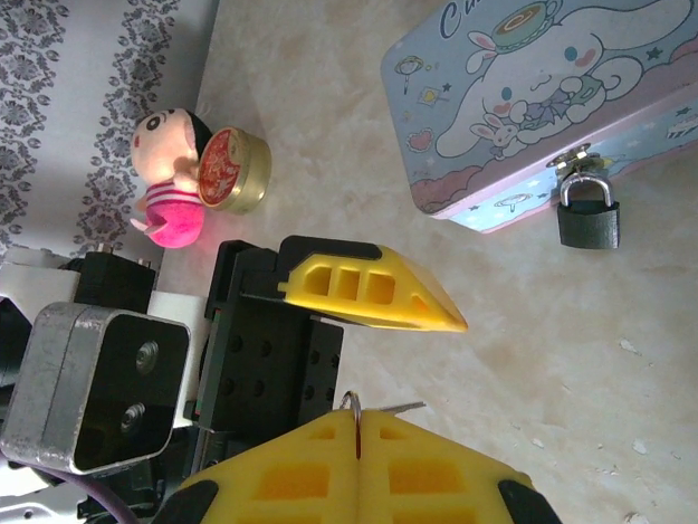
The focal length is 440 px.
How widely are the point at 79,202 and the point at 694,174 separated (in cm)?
71.5

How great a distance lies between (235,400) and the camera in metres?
0.17

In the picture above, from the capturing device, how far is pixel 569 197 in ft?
0.82

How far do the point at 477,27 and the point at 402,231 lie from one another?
0.526 ft

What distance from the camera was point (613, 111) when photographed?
0.20 m

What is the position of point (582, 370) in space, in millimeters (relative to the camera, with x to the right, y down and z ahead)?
(141, 65, 261)

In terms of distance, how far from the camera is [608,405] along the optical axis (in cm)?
24.9

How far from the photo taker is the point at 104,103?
643mm

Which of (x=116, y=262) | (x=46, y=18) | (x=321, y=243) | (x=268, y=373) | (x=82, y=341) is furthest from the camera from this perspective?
(x=46, y=18)

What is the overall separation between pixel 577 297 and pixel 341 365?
20.6 cm

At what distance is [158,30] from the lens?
0.67 meters

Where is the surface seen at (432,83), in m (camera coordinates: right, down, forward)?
(0.052, -0.111, 0.275)

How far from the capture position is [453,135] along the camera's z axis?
10.18 inches

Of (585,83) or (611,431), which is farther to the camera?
(611,431)

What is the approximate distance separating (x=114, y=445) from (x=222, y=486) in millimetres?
74

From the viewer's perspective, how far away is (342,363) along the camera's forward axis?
15.43 inches

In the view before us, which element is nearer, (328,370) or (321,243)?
(321,243)

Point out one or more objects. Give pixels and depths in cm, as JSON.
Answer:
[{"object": "padlock", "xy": [587, 215], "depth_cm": 24.4}]
